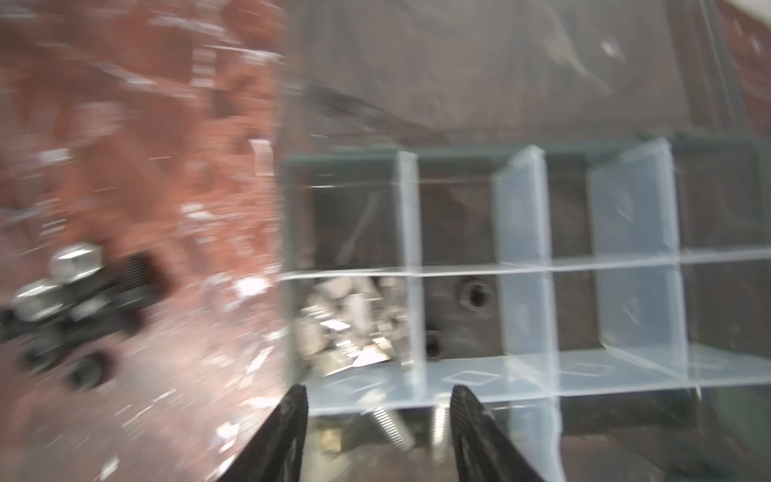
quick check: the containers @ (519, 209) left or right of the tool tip right
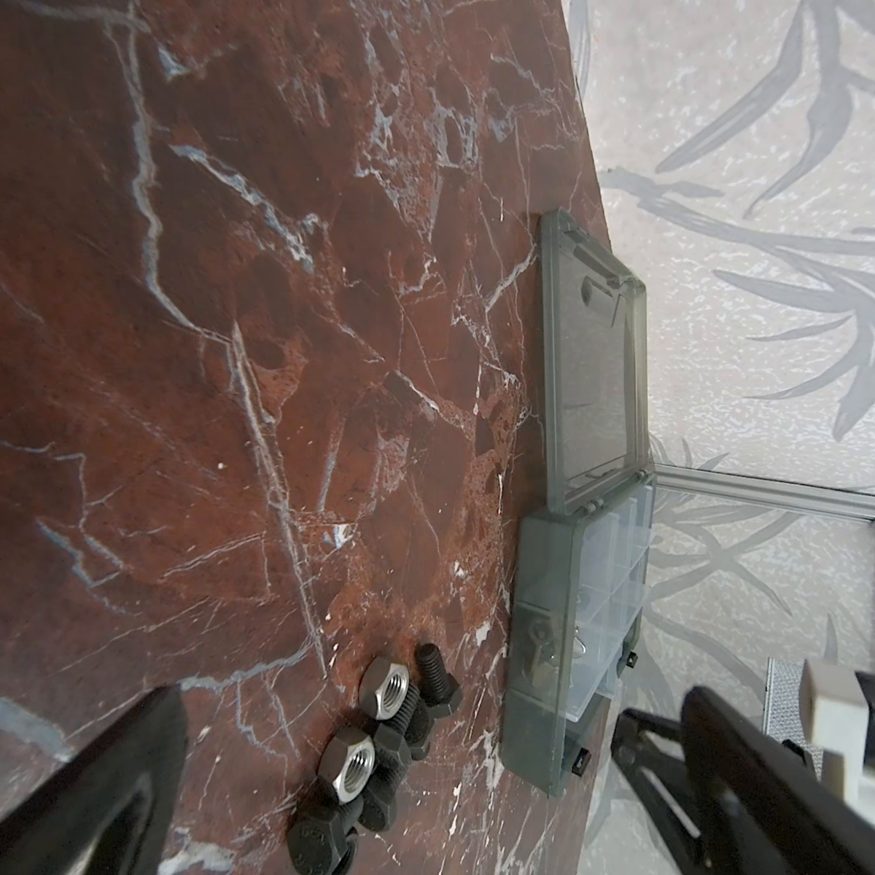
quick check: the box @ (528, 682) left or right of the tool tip right
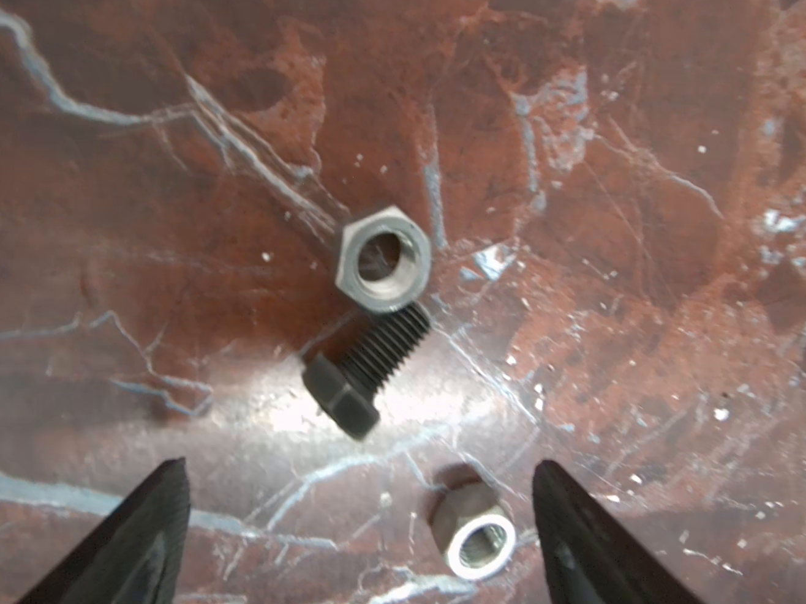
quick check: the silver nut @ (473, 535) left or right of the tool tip right
